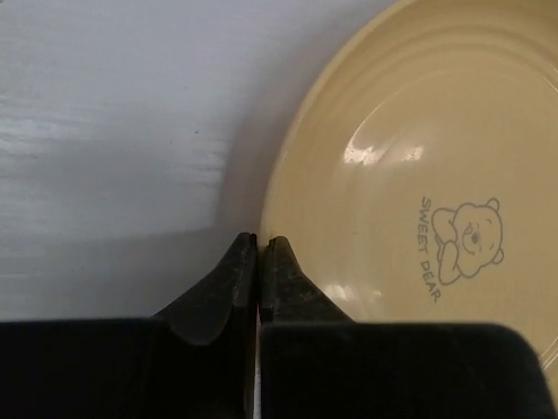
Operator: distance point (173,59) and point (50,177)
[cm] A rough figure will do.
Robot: 5 centimeters.
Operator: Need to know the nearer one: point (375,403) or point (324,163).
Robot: Point (375,403).
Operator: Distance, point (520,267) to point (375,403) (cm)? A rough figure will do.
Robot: 19 centimeters.
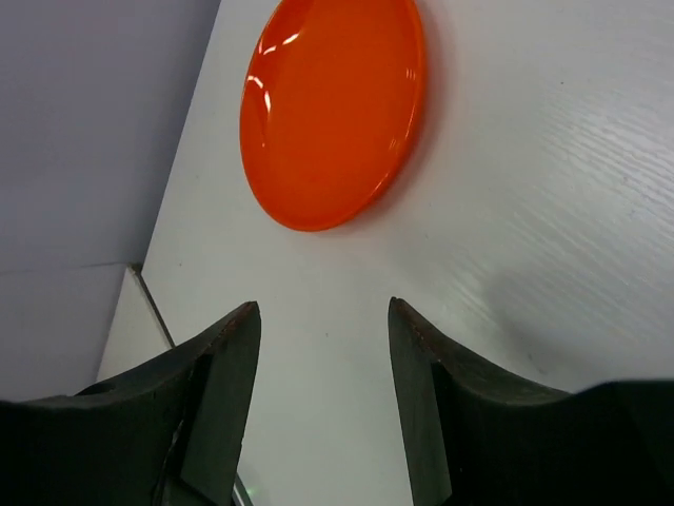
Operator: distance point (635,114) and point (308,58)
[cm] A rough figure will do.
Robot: 18 centimeters.
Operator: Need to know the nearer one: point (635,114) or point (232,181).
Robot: Point (635,114).
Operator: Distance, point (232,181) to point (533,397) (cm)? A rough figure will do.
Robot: 31 centimeters.
